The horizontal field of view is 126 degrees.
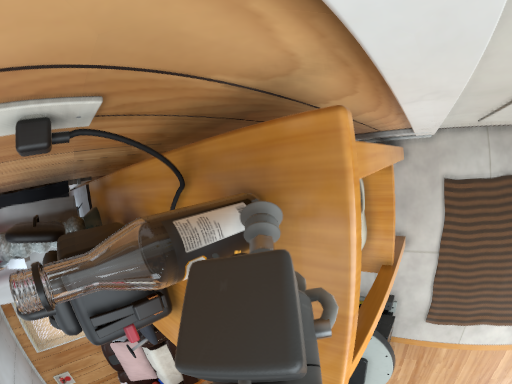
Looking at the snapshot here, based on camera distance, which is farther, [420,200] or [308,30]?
[420,200]

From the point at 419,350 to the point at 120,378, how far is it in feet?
11.522

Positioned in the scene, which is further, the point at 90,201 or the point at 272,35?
the point at 90,201

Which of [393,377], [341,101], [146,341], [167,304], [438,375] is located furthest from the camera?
[146,341]

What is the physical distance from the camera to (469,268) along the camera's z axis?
0.569 meters

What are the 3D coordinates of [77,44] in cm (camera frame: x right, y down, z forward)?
(-8.3, -6.9, 7.0)

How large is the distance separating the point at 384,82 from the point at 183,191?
25.1 cm

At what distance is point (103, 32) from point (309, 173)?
148mm

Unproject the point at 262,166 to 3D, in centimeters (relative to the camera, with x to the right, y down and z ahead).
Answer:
(0.5, -2.0, 18.4)

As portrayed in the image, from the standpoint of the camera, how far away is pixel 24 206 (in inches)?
22.18

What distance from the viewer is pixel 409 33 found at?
0.226 ft

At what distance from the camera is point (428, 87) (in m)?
0.141

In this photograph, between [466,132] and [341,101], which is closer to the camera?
[341,101]

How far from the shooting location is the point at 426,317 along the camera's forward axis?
0.691 metres

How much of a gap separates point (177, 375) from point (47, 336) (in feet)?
5.963

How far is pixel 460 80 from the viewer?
0.114 meters

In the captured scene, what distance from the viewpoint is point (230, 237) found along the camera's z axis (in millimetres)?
151

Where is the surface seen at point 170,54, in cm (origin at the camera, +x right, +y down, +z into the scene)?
(-4.8, -7.7, 10.9)

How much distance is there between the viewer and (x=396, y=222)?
2.504 feet

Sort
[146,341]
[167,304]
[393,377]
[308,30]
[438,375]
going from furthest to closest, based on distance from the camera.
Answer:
[146,341]
[393,377]
[438,375]
[167,304]
[308,30]

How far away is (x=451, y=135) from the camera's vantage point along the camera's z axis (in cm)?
57.9

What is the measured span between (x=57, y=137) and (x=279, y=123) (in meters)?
0.177

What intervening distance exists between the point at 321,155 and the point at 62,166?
0.579 m
